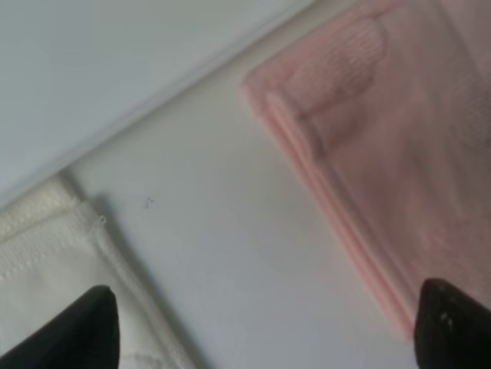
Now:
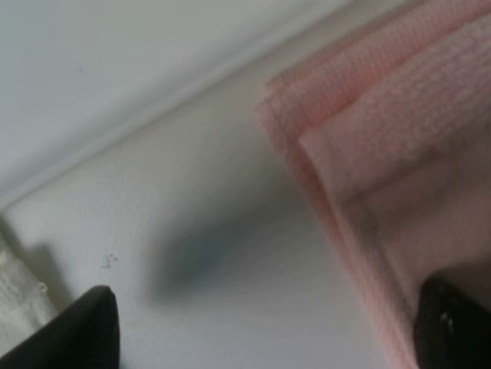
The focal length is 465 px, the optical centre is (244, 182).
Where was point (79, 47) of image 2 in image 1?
[128, 62]
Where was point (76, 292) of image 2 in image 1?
[123, 227]
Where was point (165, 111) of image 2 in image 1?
[182, 97]
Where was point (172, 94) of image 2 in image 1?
[186, 86]
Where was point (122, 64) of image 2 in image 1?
[155, 70]
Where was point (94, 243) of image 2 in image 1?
[137, 189]
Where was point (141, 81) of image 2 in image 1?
[167, 80]
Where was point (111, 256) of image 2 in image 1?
[149, 199]
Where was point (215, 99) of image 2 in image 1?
[213, 87]
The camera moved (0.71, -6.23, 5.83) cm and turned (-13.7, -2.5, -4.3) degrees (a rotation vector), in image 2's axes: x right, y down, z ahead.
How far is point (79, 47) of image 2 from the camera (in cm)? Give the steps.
Match in image 1: (128, 62)
Lens distortion: small
Corrected for the turn = (128, 62) rotated by (13.7, 2.5, 4.3) degrees = (153, -74)
Shift in y = -74 - 47 = -121 px
Pixels from centre = -74 - 182 = -256 px
Depth = (focal length · move down - pixels from centre · move ahead) / shift = (465 · (-6.23) - (-256) · 5.83) / (-121) = (-2896.95 - (-1492.48)) / (-121) = -1404.47 / (-121) = 11.6 cm
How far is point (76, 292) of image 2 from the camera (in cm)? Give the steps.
Match in image 1: (123, 227)
Lens distortion: small
Corrected for the turn = (123, 227) rotated by (13.7, 2.5, 4.3) degrees = (145, 107)
Shift in y = 107 - 292 = -185 px
Pixels from centre = 107 - 182 = -75 px
Depth = (focal length · move down - pixels from centre · move ahead) / shift = (465 · (-6.23) - (-75) · 5.83) / (-185) = (-2896.95 - (-437.25)) / (-185) = -2459.7 / (-185) = 13.3 cm
